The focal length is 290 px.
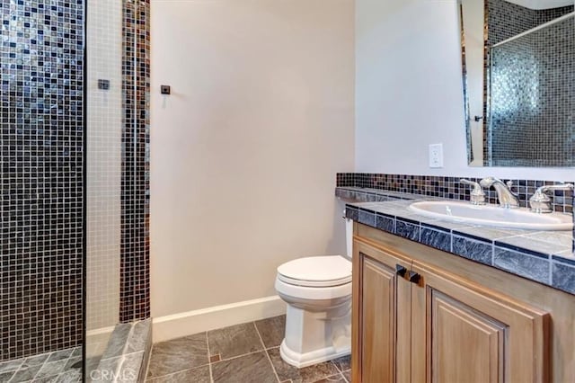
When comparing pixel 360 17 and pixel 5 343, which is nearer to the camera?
pixel 5 343

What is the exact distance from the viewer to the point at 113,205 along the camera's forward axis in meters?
1.55

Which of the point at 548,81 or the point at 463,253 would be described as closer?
the point at 463,253

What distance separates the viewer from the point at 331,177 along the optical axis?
83.2 inches

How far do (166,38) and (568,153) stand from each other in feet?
6.35

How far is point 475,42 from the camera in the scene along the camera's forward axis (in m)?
1.37

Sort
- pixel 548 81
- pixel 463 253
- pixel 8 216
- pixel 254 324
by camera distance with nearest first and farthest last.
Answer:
pixel 463 253
pixel 548 81
pixel 8 216
pixel 254 324

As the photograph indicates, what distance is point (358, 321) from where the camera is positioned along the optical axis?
110 cm

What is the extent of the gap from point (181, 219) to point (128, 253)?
1.05 ft

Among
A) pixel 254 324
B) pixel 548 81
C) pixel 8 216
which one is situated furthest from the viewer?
pixel 254 324

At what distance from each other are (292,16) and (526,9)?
128cm

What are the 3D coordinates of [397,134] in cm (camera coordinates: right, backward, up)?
(69, -182, 36)

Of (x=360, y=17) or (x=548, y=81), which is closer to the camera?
(x=548, y=81)

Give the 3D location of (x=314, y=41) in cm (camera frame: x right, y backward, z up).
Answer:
(18, -202, 104)

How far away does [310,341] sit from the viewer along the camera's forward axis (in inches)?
59.7

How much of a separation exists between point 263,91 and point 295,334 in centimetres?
145

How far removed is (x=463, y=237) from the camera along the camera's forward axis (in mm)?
701

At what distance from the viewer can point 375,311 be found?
1.00m

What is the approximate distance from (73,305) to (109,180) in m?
0.70

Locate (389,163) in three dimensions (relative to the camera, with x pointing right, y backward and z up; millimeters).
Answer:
(661, -1889, 184)

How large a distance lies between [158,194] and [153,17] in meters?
0.98

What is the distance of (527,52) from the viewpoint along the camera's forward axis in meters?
1.19

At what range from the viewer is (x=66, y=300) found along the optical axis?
154 cm
